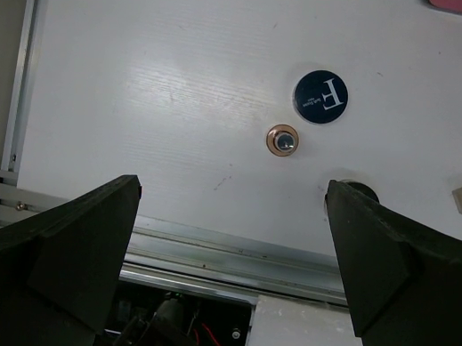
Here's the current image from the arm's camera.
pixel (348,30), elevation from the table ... 0.0 cm
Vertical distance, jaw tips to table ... 29.4 cm
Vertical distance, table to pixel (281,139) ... 5.4 cm
